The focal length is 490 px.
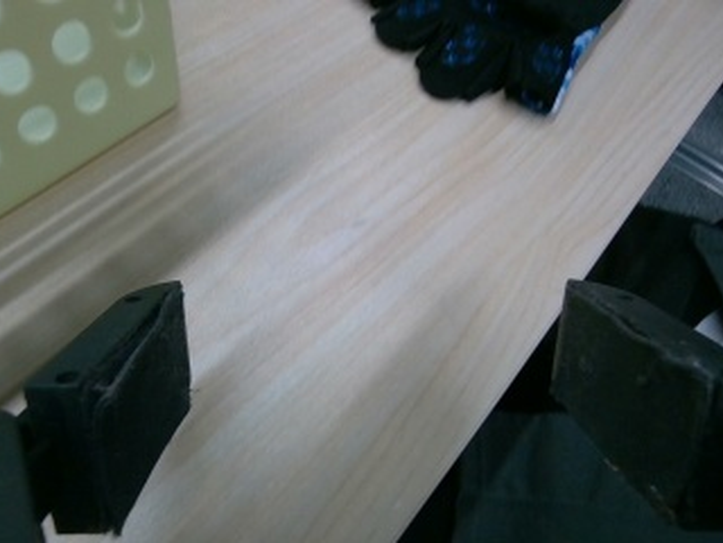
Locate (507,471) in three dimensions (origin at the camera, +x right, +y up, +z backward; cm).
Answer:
(5.7, -7.9, -19.7)

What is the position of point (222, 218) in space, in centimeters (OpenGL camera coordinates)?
(-3.9, 1.5, -13.5)

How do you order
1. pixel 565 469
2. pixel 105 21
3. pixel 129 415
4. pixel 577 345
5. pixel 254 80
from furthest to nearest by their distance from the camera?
pixel 565 469 > pixel 254 80 > pixel 105 21 > pixel 577 345 > pixel 129 415

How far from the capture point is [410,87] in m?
0.173

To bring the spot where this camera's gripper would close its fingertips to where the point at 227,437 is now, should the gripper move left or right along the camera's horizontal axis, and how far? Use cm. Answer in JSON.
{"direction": "left", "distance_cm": 3.3}

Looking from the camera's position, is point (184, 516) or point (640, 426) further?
point (184, 516)

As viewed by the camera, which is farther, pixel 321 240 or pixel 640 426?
pixel 321 240

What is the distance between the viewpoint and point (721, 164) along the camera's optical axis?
1.244m

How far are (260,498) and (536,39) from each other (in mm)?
169

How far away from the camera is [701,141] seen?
126.8 cm

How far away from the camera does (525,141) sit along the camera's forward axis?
17.0cm

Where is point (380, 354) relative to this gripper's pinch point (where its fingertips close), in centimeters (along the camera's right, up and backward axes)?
(0.1, -1.3, -1.0)

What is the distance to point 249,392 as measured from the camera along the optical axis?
11.3 centimetres

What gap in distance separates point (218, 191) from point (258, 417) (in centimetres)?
6.5

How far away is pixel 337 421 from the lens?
11.4 cm

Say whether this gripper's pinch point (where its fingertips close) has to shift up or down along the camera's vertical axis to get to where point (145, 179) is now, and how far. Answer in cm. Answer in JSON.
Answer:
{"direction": "up", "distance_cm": 3.4}

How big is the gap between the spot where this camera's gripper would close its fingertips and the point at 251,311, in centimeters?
3.2

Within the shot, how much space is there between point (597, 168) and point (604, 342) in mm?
106

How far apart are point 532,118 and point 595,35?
4.6 cm

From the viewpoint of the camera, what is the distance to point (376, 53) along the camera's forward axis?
179mm

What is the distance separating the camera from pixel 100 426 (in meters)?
0.059

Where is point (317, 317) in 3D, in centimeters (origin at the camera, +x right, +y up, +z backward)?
(-1.1, -1.2, -12.5)

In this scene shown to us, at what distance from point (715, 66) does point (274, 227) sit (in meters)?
0.199

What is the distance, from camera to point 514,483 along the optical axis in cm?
19.5

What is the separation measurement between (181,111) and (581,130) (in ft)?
0.447

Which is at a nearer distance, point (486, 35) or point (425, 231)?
point (425, 231)

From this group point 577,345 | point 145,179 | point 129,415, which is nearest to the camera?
point 129,415
